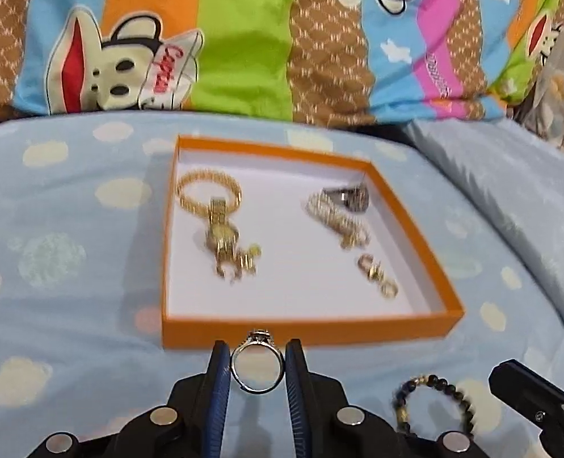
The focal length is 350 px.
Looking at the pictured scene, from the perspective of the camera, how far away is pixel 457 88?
2.043 feet

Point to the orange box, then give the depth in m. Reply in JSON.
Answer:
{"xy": [313, 331], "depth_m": 0.196}

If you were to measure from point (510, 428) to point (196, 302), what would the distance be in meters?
0.255

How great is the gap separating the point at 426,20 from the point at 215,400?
29.96 inches

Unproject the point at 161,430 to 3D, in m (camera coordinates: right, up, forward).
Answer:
(-0.027, -0.046, 0.067)

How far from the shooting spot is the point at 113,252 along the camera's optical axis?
0.745 feet

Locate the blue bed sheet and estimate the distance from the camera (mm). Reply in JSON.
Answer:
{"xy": [29, 288], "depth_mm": 184}

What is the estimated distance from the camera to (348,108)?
1.726 ft

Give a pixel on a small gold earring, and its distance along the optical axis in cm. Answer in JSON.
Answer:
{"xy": [378, 277], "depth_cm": 27.6}

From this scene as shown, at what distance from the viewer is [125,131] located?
0.357m

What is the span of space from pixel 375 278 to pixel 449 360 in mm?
90

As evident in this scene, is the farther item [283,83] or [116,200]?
[283,83]

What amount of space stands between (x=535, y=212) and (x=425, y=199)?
0.208m

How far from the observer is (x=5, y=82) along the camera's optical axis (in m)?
0.326

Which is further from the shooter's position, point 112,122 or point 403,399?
point 112,122

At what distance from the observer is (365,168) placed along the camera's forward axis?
37.6 centimetres

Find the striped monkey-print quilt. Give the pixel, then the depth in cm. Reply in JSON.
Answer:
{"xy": [228, 4], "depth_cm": 42.7}

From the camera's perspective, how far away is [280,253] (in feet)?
0.889

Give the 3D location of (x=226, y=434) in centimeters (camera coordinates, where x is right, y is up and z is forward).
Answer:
(-2.8, -10.6, 15.7)

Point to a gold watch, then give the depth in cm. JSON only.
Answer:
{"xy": [219, 226], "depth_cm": 25.7}

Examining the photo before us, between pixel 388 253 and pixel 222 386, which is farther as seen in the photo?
pixel 388 253

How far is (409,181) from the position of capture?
435 millimetres

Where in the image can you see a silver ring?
(257, 370)
